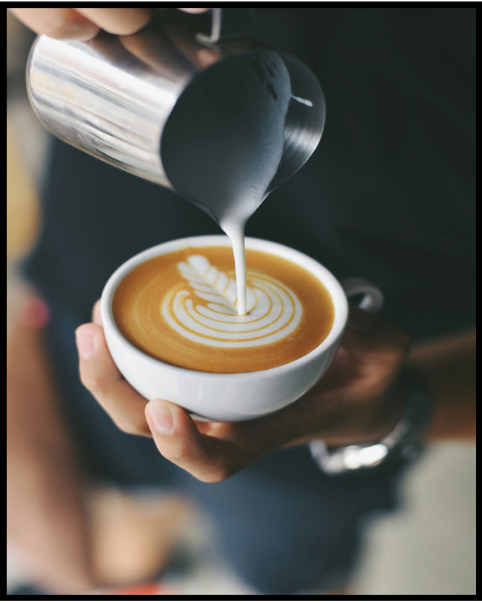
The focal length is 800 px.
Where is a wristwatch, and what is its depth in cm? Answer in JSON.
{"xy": [388, 443], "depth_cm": 46.7}
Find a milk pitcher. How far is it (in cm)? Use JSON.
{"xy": [170, 93], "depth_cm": 28.8}
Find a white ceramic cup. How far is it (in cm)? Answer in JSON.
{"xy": [231, 385], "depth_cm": 33.4}
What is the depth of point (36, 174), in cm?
52.0
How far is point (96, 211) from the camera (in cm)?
50.2
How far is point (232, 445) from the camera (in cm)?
37.0
